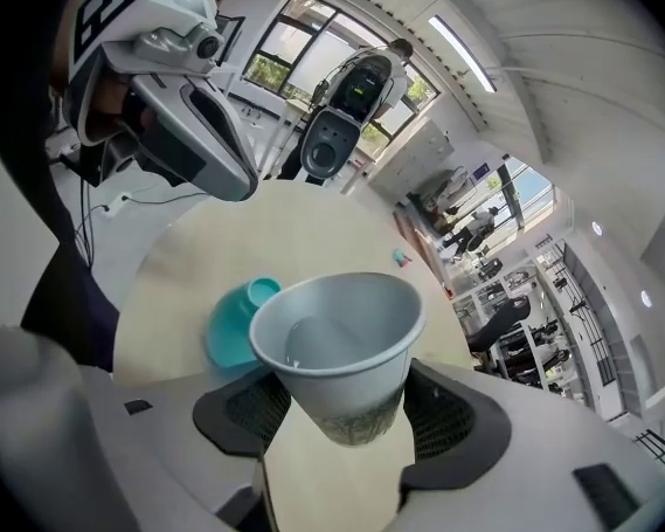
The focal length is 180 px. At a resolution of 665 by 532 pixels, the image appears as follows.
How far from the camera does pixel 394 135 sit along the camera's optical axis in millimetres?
3307

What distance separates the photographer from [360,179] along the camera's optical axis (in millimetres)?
3577

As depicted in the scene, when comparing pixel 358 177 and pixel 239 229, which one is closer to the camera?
pixel 239 229

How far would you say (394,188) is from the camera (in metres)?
3.614

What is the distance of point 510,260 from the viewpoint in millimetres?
4787

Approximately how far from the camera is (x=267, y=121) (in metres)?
2.583

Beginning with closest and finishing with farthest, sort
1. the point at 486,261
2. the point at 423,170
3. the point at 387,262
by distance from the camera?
1. the point at 387,262
2. the point at 423,170
3. the point at 486,261

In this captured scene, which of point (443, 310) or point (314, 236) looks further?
point (443, 310)

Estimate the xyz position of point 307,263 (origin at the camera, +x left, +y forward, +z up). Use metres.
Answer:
(0.048, 0.345, 0.005)

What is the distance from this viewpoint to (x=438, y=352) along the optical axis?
431 mm

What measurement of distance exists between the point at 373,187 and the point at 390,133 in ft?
4.379

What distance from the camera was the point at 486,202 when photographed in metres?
4.059

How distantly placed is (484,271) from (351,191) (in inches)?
254.97

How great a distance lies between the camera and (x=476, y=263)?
18.605ft

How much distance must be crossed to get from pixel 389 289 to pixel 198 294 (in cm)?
23.3

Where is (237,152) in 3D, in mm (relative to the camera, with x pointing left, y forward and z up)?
(65, 102, 77)

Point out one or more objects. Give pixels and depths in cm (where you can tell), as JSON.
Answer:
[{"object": "teal container", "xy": [236, 322]}, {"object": "cup", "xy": [338, 340], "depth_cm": 9.6}]

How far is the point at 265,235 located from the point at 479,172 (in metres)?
5.317
